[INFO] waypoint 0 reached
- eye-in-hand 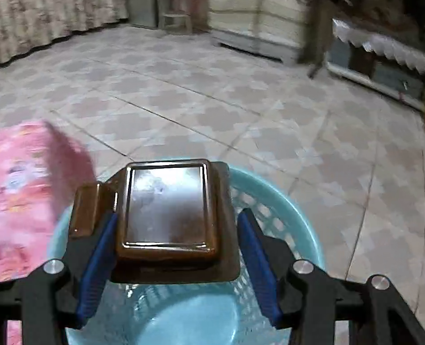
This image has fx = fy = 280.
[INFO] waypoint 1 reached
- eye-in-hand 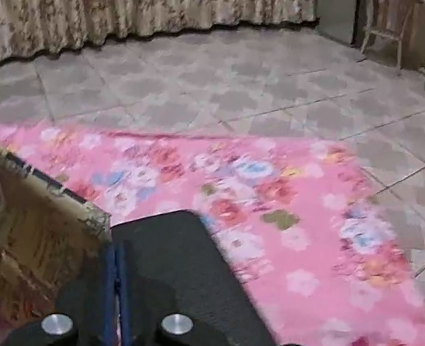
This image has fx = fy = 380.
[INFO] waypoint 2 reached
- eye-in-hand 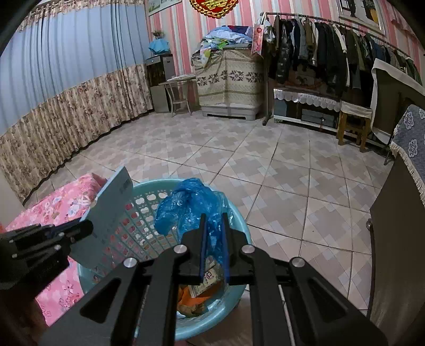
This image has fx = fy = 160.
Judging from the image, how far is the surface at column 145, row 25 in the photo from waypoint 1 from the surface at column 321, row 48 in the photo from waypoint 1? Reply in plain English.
It comes to 1.21 m.
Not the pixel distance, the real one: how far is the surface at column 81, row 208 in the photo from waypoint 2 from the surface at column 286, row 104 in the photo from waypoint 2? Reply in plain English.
Looks like 1.93 m.
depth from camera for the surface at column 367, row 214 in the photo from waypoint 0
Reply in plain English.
0.91 m or so.
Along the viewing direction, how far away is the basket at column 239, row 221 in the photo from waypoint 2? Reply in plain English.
About 0.20 m.
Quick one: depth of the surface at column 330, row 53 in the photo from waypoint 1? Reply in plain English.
Estimated at 2.35 m.
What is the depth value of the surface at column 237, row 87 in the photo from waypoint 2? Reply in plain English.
Its depth is about 1.66 m.
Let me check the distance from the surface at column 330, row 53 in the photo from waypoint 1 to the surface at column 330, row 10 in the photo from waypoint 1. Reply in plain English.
0.51 m
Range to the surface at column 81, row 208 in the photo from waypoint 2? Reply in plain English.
Looks like 0.27 m.
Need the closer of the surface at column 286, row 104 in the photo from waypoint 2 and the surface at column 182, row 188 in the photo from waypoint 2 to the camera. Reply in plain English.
The closer one is the surface at column 182, row 188 in the photo from waypoint 2.
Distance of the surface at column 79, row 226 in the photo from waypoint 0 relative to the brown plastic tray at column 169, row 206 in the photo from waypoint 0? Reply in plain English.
0.04 m or so.
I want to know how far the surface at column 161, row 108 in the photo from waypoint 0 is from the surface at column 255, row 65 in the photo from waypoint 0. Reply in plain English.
Best guess: 0.83 m.
